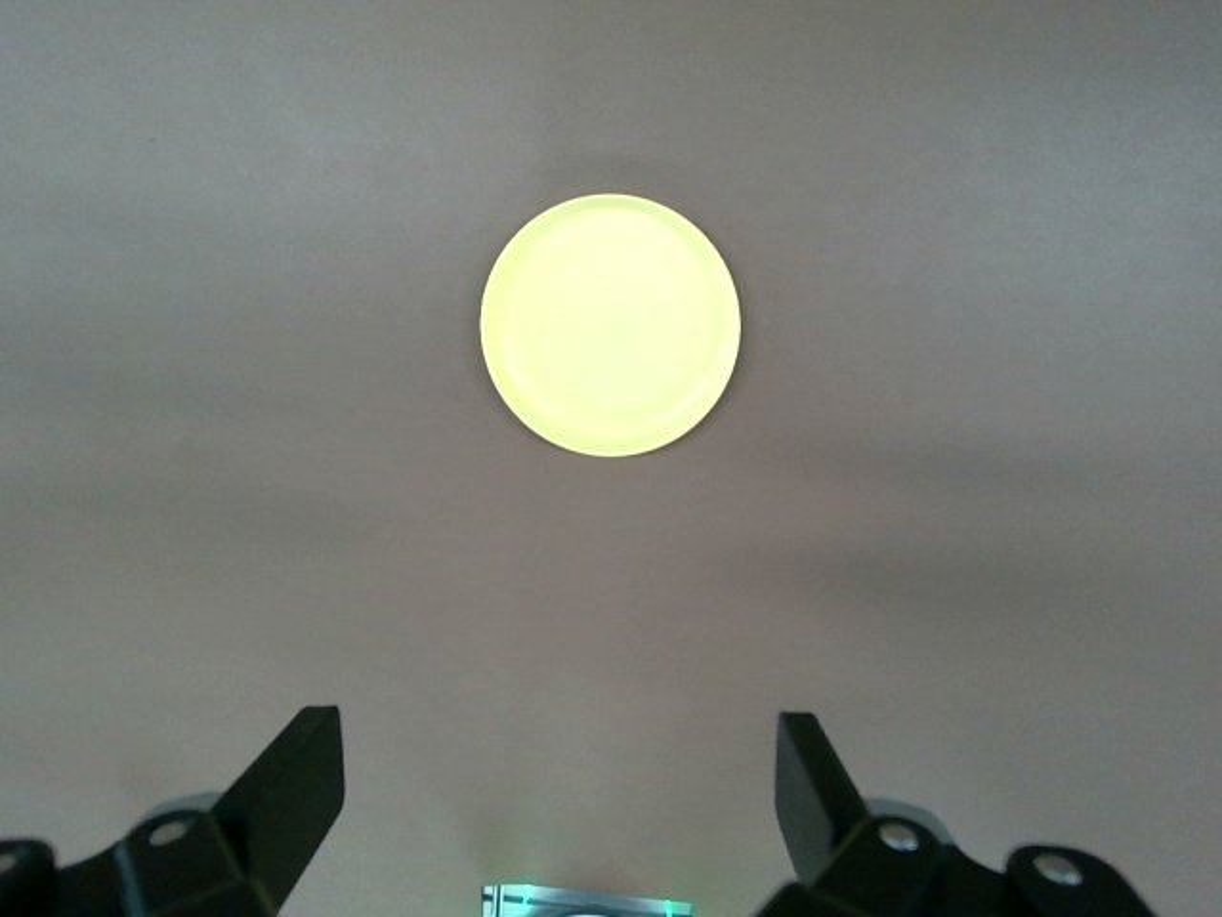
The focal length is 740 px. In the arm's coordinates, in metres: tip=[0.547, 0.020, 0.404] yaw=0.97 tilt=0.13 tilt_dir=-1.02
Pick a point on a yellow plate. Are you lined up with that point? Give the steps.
Yellow plate: at (608, 325)
Spot straight below the gripper: (624, 414)
Gap right in the image ≈ -0.011 m
Gap up in the image ≈ 0.066 m
Image right, in the arm's axes = (cos(yaw), sin(yaw)) = (cos(0.97), sin(0.97)) = (0.565, 0.825)
Image up, in the arm's axes = (-sin(yaw), cos(yaw)) = (-0.825, 0.565)
Move = gap right × image right + gap up × image up = -0.011 × (0.565, 0.825) + 0.066 × (-0.825, 0.565) = (-0.061, 0.028) m
Target = tip + move = (0.547, 0.020) + (-0.061, 0.028) = (0.486, 0.048) m
Length of the move = √((-0.061)² + 0.028²) = 0.067 m
Lined up (within 0.02 m)? 0.067 ≥ 0.02, so no
